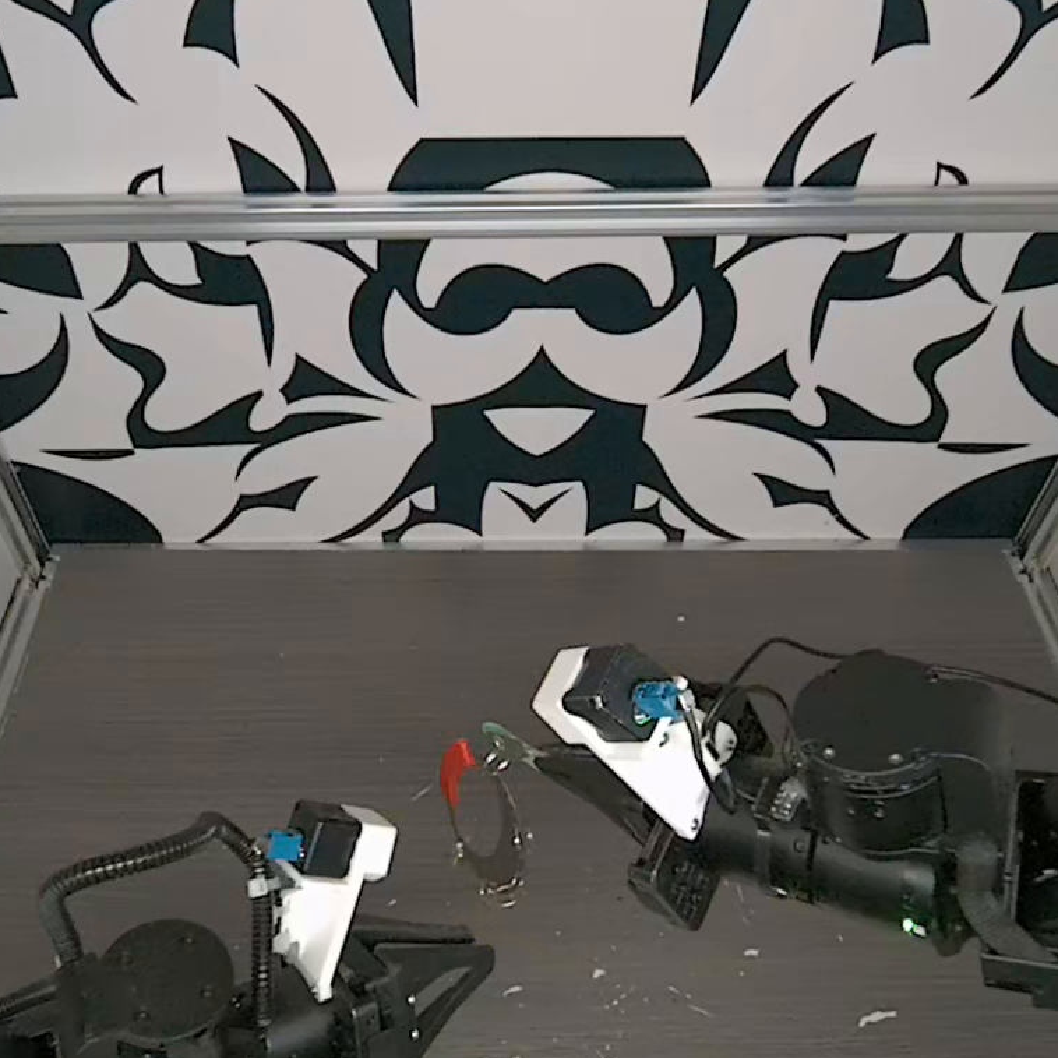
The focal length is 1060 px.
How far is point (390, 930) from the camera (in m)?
0.581
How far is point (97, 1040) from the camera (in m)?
0.422
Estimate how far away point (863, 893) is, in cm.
41.8
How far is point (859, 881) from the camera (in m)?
0.418
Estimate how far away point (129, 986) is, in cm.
43.9
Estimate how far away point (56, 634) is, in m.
1.202
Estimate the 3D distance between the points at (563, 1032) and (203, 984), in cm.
49.6
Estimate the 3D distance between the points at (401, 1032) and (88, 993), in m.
0.174
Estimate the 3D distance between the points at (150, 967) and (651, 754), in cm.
22.9
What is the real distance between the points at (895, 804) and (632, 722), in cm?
9.9
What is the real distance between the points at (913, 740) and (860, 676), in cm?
3.3
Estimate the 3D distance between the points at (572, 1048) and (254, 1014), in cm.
44.4
